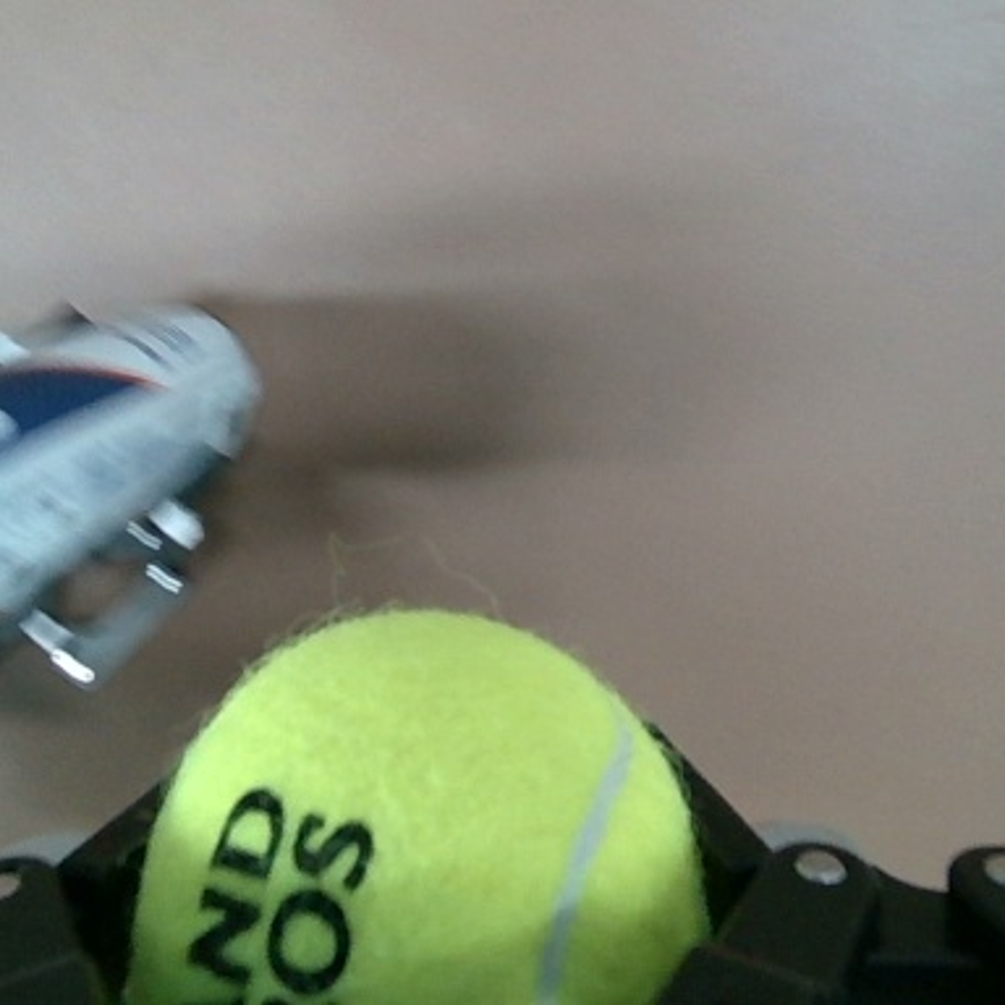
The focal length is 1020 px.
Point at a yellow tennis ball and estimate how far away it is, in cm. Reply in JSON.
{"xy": [417, 815], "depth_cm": 9.9}
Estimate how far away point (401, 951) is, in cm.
9.3
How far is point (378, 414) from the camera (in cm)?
45.9
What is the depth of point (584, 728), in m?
0.113
